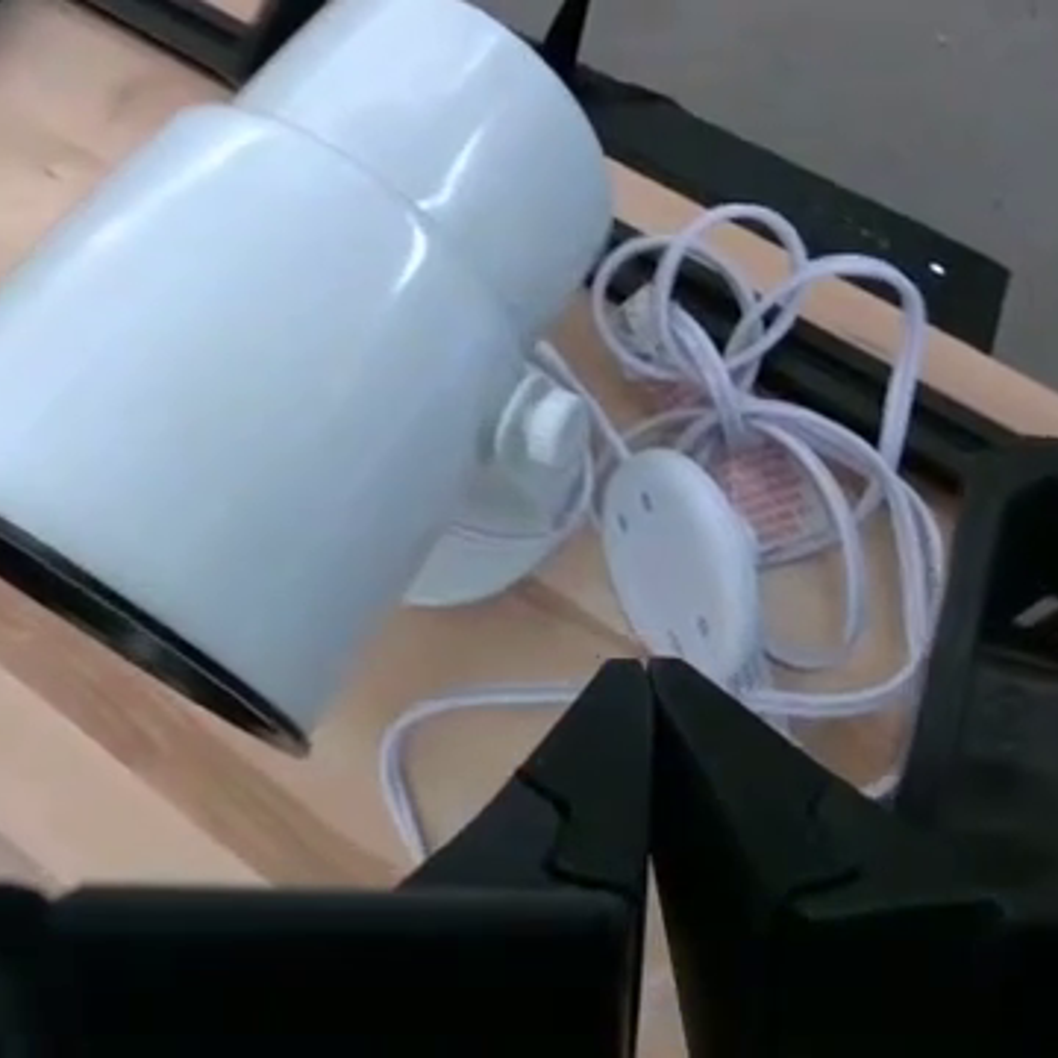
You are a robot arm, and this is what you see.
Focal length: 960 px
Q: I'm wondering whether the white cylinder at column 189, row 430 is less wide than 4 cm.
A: No
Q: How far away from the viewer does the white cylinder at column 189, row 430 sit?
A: 16.2 cm
